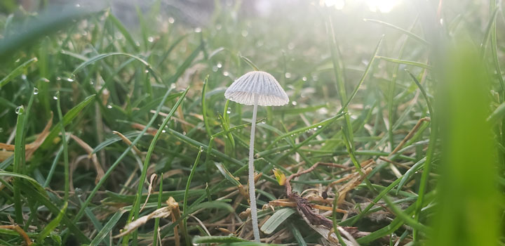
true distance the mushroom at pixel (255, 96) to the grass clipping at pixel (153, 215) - 0.05 metres
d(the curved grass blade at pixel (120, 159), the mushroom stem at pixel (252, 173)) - 0.06 metres
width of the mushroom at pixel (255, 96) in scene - 0.02 metres
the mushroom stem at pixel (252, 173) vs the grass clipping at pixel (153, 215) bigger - The mushroom stem
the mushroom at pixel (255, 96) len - 0.05 metres
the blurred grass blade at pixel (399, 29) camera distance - 0.17 metres
